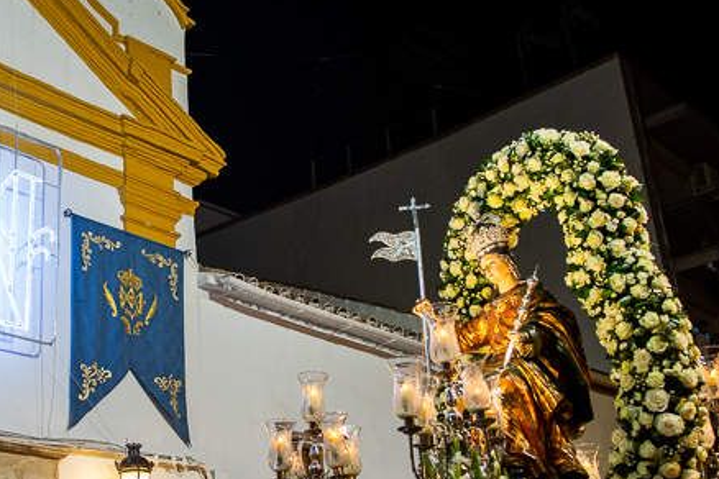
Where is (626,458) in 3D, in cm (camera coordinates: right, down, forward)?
(173, 144, 692)

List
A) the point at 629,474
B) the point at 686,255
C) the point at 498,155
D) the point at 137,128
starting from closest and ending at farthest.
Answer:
the point at 629,474, the point at 498,155, the point at 137,128, the point at 686,255

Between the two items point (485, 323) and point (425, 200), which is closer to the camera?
point (485, 323)

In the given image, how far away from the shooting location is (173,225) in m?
10.8

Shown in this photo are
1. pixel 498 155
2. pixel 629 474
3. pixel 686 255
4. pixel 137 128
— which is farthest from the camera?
pixel 686 255

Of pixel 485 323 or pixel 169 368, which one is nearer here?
pixel 485 323

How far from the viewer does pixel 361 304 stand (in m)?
14.7

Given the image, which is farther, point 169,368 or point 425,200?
point 425,200

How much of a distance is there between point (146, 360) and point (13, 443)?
5.90 ft

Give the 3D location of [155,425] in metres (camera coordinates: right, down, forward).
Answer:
(-1.93, 1.76, 9.55)

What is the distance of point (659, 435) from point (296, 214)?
1262cm

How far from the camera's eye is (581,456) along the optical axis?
25.1ft

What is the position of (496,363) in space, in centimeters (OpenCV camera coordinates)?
(93, 86, 723)

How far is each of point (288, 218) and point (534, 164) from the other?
1099cm

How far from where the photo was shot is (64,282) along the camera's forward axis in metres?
9.30

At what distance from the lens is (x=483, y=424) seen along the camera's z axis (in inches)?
240

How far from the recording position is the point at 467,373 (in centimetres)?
595

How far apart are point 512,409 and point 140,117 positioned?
5693mm

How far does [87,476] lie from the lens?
344 inches

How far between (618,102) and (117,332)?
10.3 meters

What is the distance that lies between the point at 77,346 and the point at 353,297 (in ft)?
23.6

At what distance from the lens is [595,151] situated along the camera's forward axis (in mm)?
8231

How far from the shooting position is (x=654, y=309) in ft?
23.8
